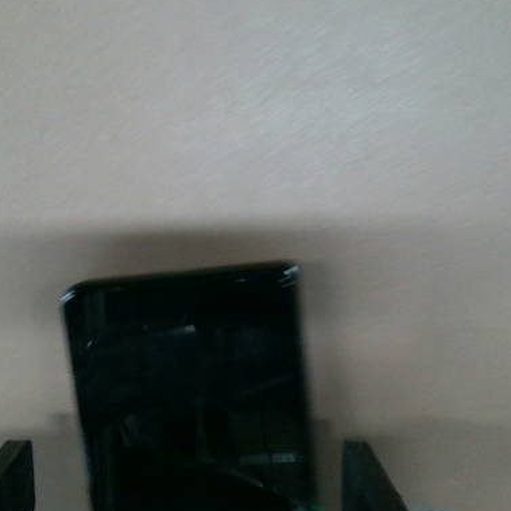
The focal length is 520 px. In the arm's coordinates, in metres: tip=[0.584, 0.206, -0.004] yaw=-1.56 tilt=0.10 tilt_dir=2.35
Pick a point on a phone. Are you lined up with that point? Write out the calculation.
Phone: at (192, 384)
Where the gripper would land: (188, 452)
Offset right in the image ≈ 0.002 m
Offset up in the image ≈ 0.025 m
Image right, in the arm's axes = (cos(yaw), sin(yaw)) = (cos(-1.56), sin(-1.56)) = (0.011, -1.000)
Image up, in the arm's axes = (-sin(yaw), cos(yaw)) = (1.000, 0.011)
Move = offset right · image right + offset up · image up = 0.002 · (0.011, -1.000) + 0.025 · (1.000, 0.011) = (0.025, -0.002) m
Goal = tip + move = (0.584, 0.206) + (0.025, -0.002) = (0.609, 0.204) m
Distance to move = √(0.025² + (-0.002)²) = 0.025 m
Lined up (within 0.02 m)? 0.025 ≥ 0.02, so no
